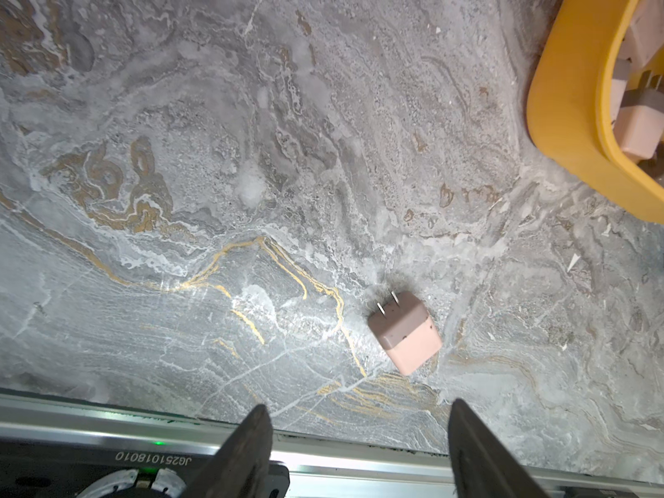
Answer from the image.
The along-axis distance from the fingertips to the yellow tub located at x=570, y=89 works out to 5 inches.
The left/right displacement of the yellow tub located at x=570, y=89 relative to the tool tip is 5 inches to the right.
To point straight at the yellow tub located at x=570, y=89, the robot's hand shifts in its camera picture up.
